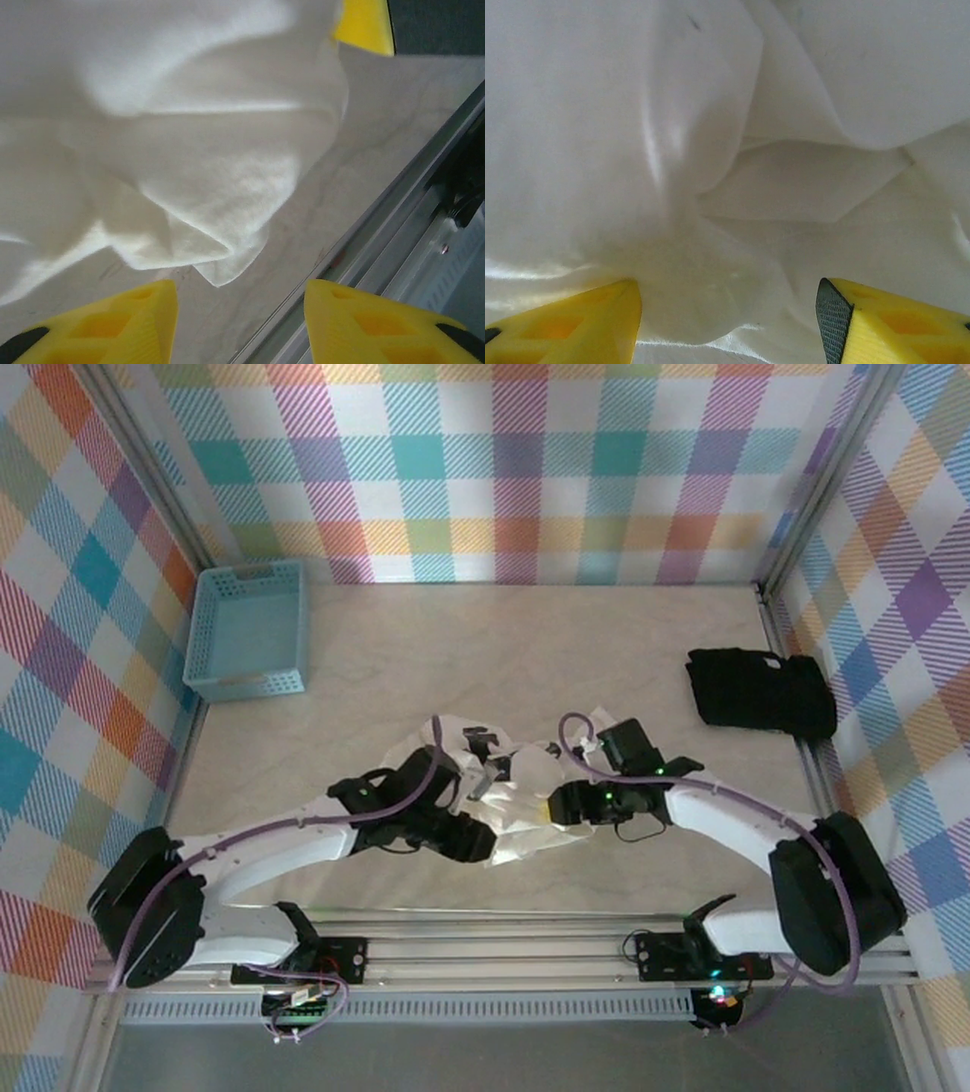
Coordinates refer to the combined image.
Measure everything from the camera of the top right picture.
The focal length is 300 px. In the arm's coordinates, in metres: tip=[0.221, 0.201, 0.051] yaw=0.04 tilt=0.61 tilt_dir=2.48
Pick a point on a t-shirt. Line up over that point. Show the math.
T-shirt: pixel (734, 182)
Going straight down, the gripper lands at: (752, 275)
Error right in the picture ≈ -0.010 m
Error up in the picture ≈ 0.033 m
Picture right, in the arm's axes = (cos(yaw), sin(yaw)) = (cos(0.04), sin(0.04)) = (0.999, 0.040)
Picture up, in the arm's axes = (-sin(yaw), cos(yaw)) = (-0.040, 0.999)
Move = error right · picture right + error up · picture up = -0.010 · (0.999, 0.040) + 0.033 · (-0.040, 0.999) = (-0.011, 0.033) m
Goal = tip + move = (0.221, 0.201) + (-0.011, 0.033) = (0.210, 0.234) m
Length of the move = √((-0.011)² + 0.033²) = 0.035 m
Lined up before moving (within 0.02 m)? 0.035 ≥ 0.02, so no
